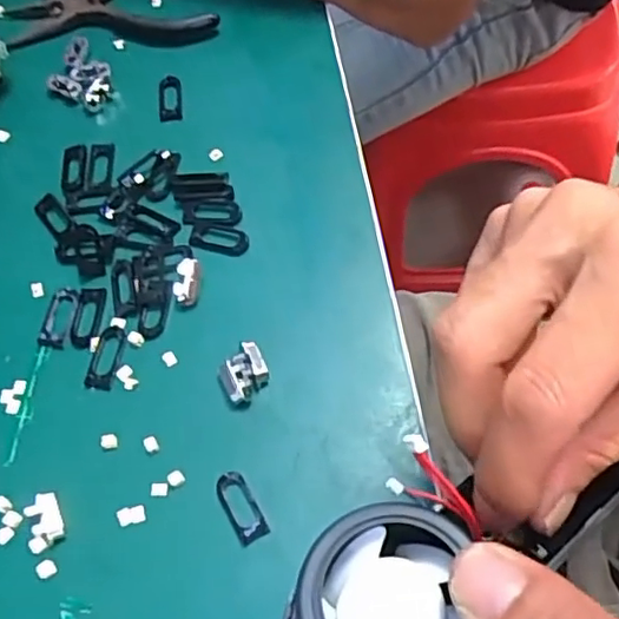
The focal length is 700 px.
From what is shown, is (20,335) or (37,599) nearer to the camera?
(37,599)

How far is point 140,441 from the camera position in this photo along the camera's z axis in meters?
0.29

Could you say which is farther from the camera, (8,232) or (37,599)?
(8,232)

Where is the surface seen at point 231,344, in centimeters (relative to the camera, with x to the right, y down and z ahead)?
(-3.4, 1.6, 31.0)

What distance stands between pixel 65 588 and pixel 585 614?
0.20 meters

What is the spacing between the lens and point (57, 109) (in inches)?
14.92

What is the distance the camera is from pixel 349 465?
280mm

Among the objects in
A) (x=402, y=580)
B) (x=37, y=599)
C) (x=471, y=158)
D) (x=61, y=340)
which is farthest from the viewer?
(x=471, y=158)

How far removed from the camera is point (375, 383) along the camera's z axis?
0.967ft

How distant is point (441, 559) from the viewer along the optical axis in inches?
7.26

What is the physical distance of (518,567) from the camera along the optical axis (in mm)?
160

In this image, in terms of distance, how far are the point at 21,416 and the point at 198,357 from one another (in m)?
0.08

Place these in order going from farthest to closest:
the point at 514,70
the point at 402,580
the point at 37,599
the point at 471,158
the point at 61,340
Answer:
the point at 471,158, the point at 514,70, the point at 61,340, the point at 37,599, the point at 402,580

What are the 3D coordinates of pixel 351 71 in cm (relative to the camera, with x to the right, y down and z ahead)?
(3.5, -19.2, 55.9)

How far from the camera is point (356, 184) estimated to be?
0.34 m

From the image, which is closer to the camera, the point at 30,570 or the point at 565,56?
the point at 30,570

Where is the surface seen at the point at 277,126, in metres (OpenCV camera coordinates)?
(-0.016, -0.095, 0.362)

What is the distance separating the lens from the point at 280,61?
37.9 centimetres

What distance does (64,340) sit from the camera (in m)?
0.32

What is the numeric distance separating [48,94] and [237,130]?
10.5 cm

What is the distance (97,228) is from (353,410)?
15.2 centimetres

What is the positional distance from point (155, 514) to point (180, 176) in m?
0.16

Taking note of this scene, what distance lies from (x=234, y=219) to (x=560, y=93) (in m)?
0.51
